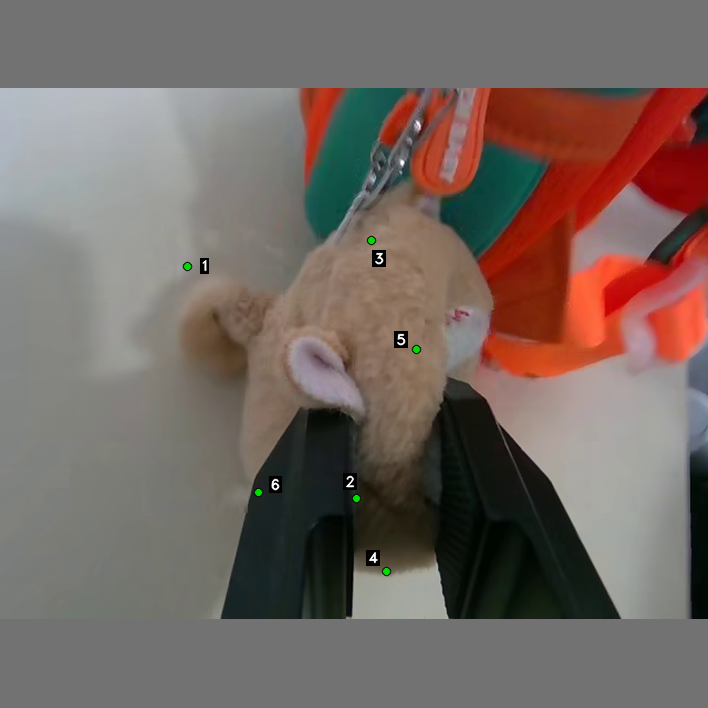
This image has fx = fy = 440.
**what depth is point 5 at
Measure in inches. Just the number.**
3.0

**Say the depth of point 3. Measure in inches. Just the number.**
3.6

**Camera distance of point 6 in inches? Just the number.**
2.5

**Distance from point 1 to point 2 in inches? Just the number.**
4.7

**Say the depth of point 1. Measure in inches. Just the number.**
6.2

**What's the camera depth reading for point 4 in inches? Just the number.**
3.2

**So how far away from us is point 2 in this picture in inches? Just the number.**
2.9

